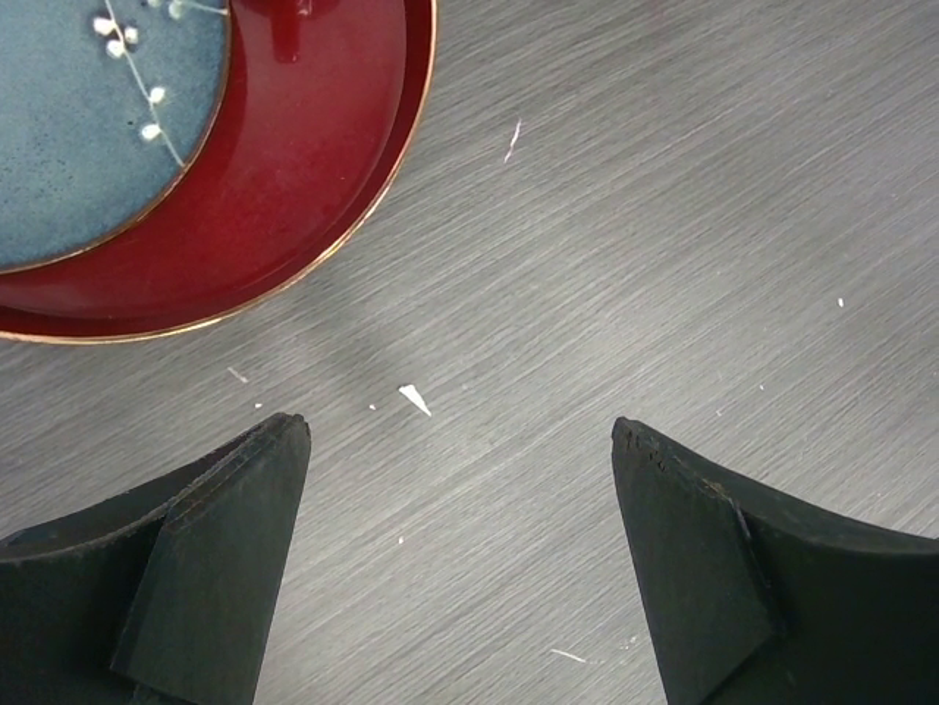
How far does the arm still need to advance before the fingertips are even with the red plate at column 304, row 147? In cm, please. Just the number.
17.3
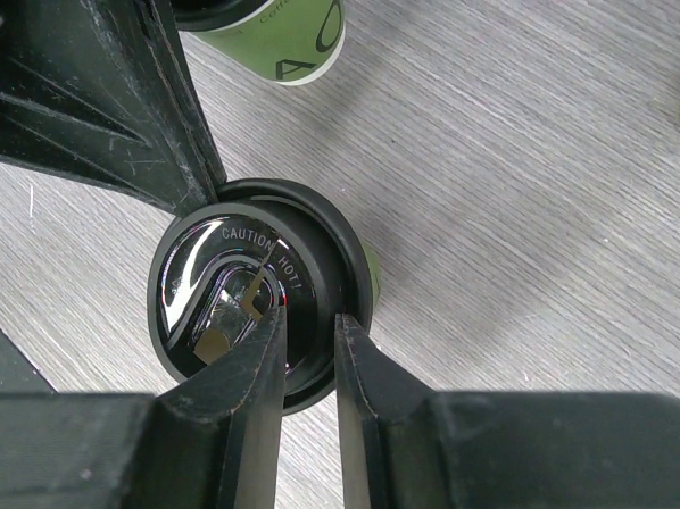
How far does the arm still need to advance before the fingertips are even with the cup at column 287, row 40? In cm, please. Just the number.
13.3
